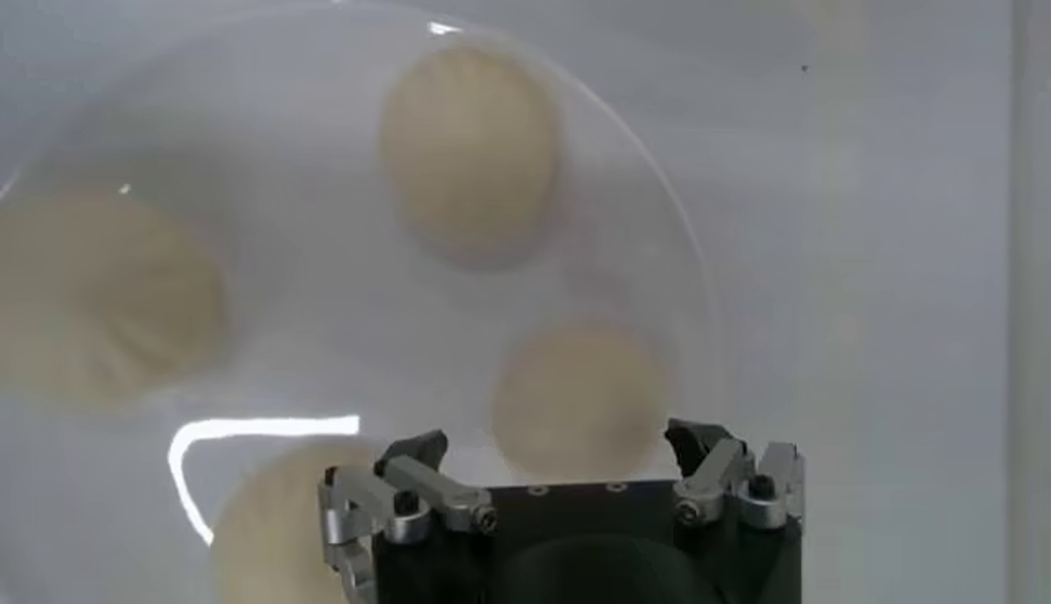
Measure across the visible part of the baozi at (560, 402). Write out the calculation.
Real size ~ 8.8 cm
Opposite edges: (493, 402), (665, 402)
Size in pixels = 665 - 493 = 172 px
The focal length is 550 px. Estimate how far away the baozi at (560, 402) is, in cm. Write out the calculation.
Depth = focal length * real size / size in pixels = 550 * 8.8 / 172 = 28.1 cm
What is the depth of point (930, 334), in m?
0.324
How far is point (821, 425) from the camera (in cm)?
30.9
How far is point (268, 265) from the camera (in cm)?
24.4
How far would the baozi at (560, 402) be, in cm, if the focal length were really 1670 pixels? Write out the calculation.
Depth = focal length * real size / size in pixels = 1670 * 8.8 / 172 = 85.4 cm
